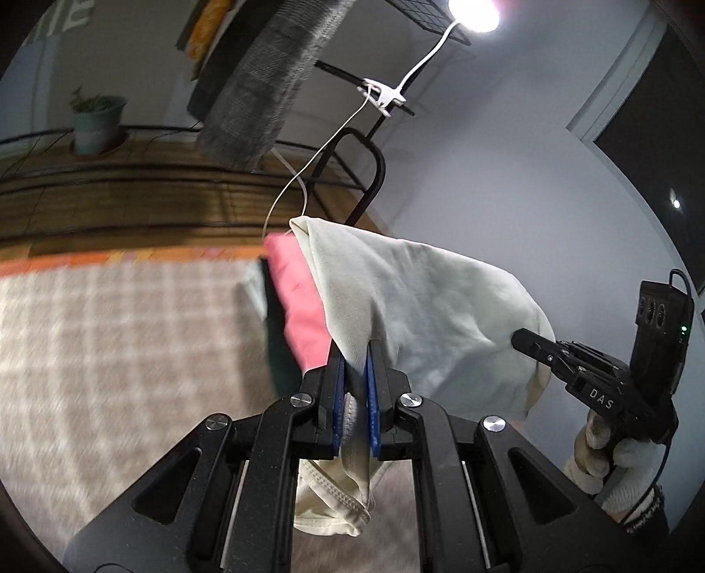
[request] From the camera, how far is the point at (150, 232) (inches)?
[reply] The point at (150, 232) has a depth from the camera of 23.4 inches.
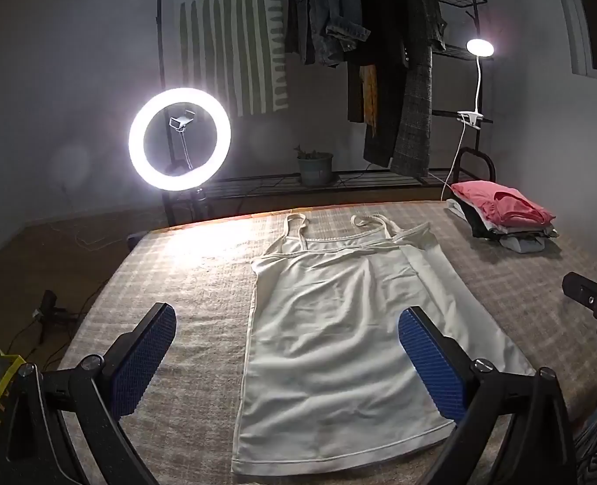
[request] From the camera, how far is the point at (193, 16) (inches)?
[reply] The point at (193, 16) has a depth from the camera of 27.2 inches.
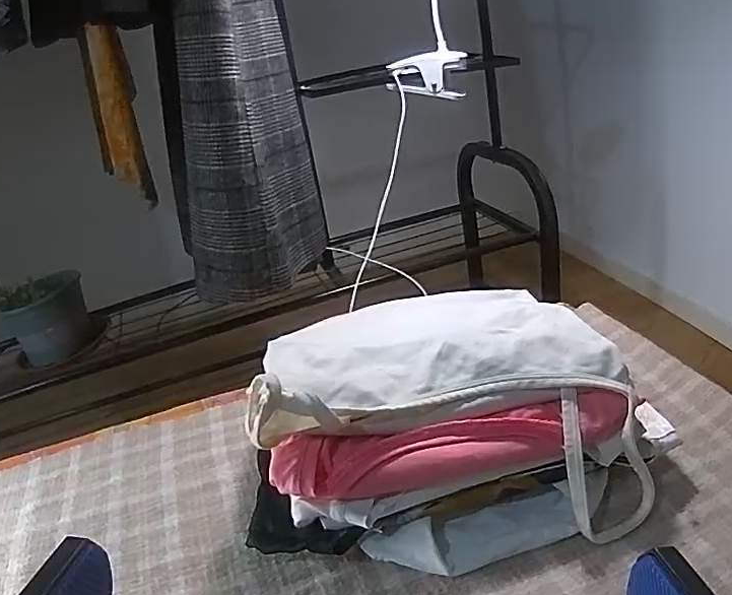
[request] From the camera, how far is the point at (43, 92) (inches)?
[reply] The point at (43, 92) has a depth from the camera of 48.0 inches.
